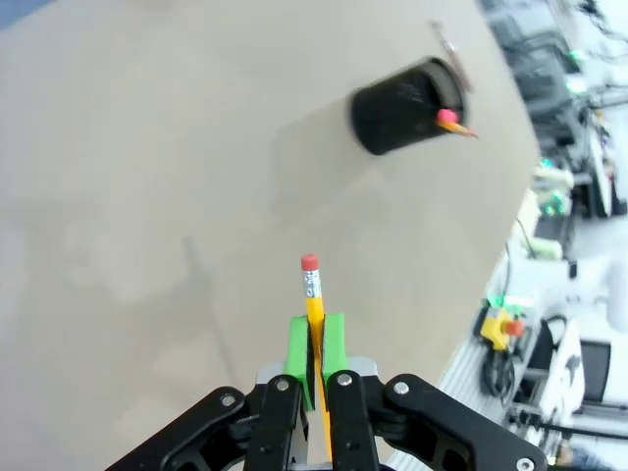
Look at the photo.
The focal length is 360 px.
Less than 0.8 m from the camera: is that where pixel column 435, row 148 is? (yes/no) yes
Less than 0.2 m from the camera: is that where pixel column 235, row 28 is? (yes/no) no
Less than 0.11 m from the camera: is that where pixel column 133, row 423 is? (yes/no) no
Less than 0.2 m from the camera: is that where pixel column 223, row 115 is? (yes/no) no
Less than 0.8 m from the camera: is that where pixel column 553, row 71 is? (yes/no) no
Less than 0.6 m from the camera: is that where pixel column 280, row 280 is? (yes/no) yes
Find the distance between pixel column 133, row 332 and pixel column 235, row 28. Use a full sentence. The straight-line distance between pixel column 133, row 332 and pixel column 235, row 28 is 0.278 m.
